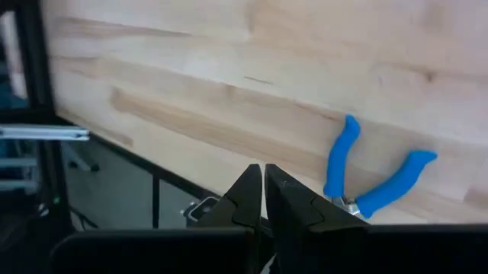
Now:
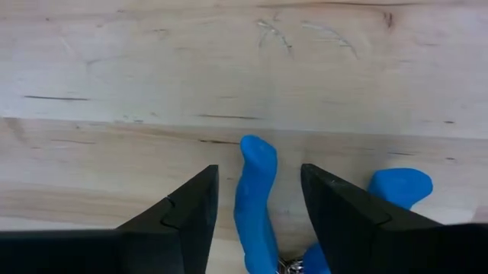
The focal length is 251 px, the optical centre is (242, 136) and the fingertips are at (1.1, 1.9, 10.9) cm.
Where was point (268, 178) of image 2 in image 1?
[353, 138]
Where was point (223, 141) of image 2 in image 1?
[334, 118]
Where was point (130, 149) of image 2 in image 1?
[283, 113]
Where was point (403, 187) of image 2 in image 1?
[422, 156]
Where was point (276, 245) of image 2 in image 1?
[343, 186]
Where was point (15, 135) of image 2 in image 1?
[228, 94]
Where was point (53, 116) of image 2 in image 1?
[253, 89]
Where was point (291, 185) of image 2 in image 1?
[365, 152]
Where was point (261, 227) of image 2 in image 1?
[341, 170]
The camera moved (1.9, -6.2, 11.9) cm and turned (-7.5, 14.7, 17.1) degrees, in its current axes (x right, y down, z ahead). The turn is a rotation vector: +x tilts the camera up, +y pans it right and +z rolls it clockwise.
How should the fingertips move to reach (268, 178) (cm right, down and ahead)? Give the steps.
Same point in image 1: (353, 138)
Lens distortion: small
Corrected for the turn = (353, 138) rotated by (7.5, -14.7, -17.1) degrees = (276, 85)
Disparity in y = 85 - 178 = -93 px
Pixels from centre = 85 - 136 = -51 px
Depth = (focal length * move down - pixels from centre * move ahead) / disparity = (251 * (-6.2) - (-51) * 11.9) / (-93) = (-1556.2 - (-606.9)) / (-93) = -949.3 / (-93) = 10.2 cm
Right of the camera = (x - centre x) * depth / focal length = (268 - 242) * 10.2 / 251 = 1.1 cm
Down from the camera = (y - centre y) * depth / focal length = (178 - 136) * 10.2 / 251 = 1.7 cm
Offset = (right, down, depth) - fingertips = (1.1, 1.7, 10.2) - (1.1, 1.9, 10.9) = (0.0, -0.2, -0.7) cm
Is that point where the fingertips would close? yes
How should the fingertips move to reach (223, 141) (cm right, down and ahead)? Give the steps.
Same point in image 1: (334, 118)
Lens distortion: small
Corrected for the turn = (334, 118) rotated by (7.5, -14.7, -17.1) degrees = (254, 70)
Disparity in y = 70 - 141 = -71 px
Pixels from centre = 70 - 136 = -66 px
Depth = (focal length * move down - pixels from centre * move ahead) / disparity = (251 * (-6.2) - (-66) * 11.9) / (-71) = (-1556.2 - (-785.4)) / (-71) = -770.8 / (-71) = 10.9 cm
Right of the camera = (x - centre x) * depth / focal length = (223 - 242) * 10.9 / 251 = -0.8 cm
Down from the camera = (y - centre y) * depth / focal length = (141 - 136) * 10.9 / 251 = 0.2 cm
Offset = (right, down, depth) - fingertips = (-0.8, 0.2, 10.9) - (1.1, 1.9, 10.9) = (-1.9, -1.7, 0.0) cm
Is that point where the fingertips would close? maybe
